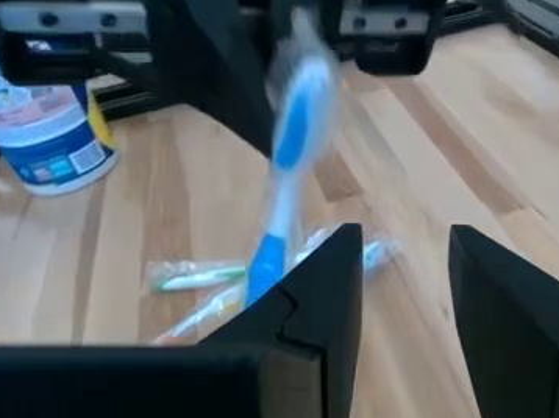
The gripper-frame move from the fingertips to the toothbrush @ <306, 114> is 2.4 centimeters to the left, 1.9 centimeters up and 3.4 centimeters forward.
